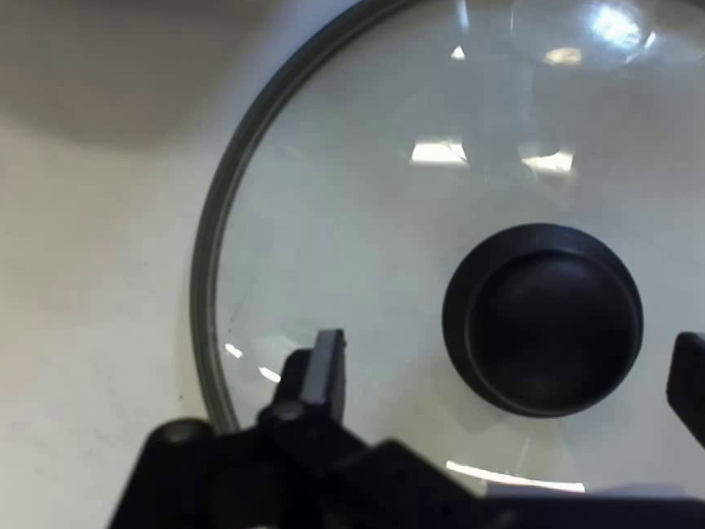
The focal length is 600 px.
[request] Give your best guess for how wide the knob is. A rough figure will do.
[reply] I'd put it at 61 millimetres.
[request] How far into the scene is the knob, counting from the camera? A rough figure will do.
[reply] Somewhere near 176 millimetres.
